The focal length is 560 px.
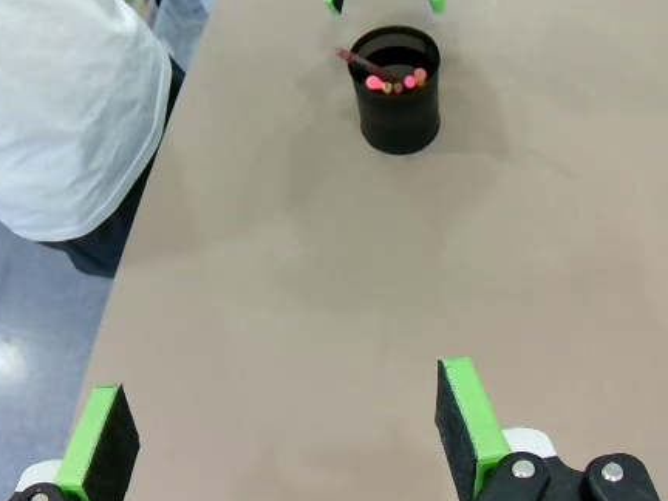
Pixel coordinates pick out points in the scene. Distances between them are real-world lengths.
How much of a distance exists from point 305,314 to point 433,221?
0.15 metres

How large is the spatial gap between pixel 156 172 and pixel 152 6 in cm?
151.6

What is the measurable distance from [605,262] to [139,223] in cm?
47.0

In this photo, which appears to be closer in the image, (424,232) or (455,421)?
(455,421)

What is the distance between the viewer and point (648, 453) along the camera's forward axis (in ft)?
1.36

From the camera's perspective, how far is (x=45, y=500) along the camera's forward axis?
92 mm

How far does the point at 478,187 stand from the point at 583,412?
23.2 centimetres

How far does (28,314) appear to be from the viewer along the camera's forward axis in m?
1.63

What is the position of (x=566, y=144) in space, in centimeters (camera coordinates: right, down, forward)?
(23.9, -10.5, 53.4)

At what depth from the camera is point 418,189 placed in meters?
0.54

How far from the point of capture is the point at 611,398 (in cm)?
44.0

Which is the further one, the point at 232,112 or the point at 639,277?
the point at 232,112

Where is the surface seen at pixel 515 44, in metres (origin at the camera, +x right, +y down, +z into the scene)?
(0.210, -0.230, 0.586)

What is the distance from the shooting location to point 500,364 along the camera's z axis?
468 millimetres

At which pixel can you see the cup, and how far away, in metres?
[398,92], 0.461 metres

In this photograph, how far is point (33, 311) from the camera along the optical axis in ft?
5.34

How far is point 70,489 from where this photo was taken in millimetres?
99

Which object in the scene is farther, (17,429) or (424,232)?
(17,429)
